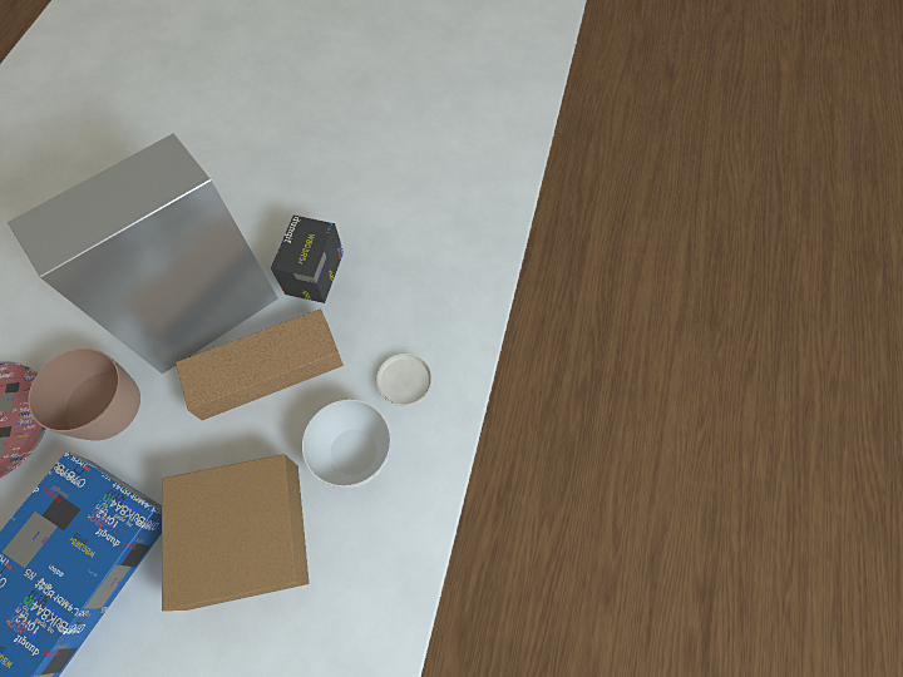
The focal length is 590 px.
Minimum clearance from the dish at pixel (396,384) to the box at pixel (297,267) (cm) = 10.8
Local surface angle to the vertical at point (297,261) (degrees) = 90
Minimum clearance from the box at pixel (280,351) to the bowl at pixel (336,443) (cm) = 5.4
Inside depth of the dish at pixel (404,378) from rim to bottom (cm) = 0.8
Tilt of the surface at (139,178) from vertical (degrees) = 90
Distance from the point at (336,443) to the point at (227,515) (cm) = 12.7
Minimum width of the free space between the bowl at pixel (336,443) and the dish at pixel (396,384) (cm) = 2.8
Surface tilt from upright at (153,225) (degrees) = 0
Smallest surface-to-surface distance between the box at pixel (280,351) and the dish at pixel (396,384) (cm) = 4.2
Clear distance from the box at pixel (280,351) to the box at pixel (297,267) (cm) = 2.6
